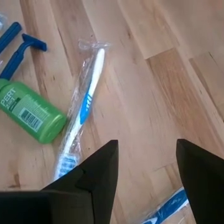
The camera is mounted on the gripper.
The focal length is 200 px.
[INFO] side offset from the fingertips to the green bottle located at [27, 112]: left: 5 inches
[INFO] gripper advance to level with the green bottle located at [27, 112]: 4 inches
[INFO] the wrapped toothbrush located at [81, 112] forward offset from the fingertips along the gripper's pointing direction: 4 inches
